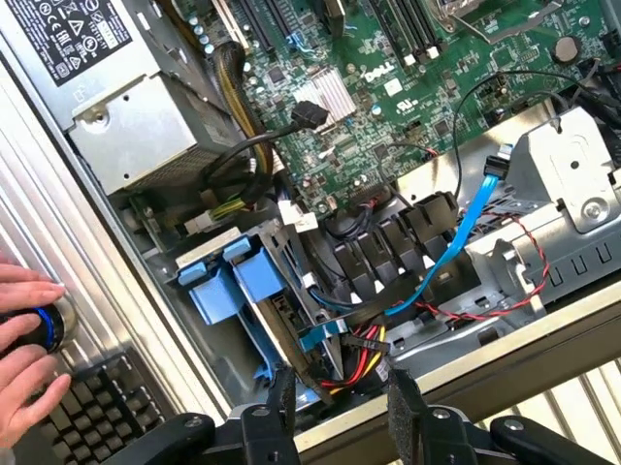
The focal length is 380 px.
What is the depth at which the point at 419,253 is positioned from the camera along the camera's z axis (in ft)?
0.956

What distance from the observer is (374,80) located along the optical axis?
345 mm

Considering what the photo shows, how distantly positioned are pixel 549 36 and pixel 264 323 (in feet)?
1.136

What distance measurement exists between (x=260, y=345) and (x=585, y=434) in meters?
0.389

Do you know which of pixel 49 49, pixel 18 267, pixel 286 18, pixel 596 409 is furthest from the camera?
pixel 596 409

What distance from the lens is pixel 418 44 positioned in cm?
32.9

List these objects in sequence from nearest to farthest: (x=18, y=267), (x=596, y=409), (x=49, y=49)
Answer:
1. (x=49, y=49)
2. (x=18, y=267)
3. (x=596, y=409)

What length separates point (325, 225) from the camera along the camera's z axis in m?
0.365

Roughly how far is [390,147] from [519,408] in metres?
0.314

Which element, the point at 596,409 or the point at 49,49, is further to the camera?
the point at 596,409

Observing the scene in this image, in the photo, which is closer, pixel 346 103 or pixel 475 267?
pixel 475 267

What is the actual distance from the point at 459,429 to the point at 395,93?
1.032 feet

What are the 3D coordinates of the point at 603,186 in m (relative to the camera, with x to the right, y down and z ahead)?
(0.211, -0.036, 0.272)

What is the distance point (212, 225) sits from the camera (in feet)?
0.950

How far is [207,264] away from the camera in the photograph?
9.66 inches

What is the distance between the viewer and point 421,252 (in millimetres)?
293

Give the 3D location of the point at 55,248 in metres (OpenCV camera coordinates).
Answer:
(-0.270, 0.012, 0.403)

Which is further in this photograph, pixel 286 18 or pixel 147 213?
pixel 286 18

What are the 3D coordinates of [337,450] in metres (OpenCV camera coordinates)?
(0.017, 0.133, 0.236)

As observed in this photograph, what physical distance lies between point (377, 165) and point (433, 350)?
0.174 m

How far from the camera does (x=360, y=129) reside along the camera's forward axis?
0.351m

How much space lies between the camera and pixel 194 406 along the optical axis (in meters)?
0.423

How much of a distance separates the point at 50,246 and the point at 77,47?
27.0 centimetres
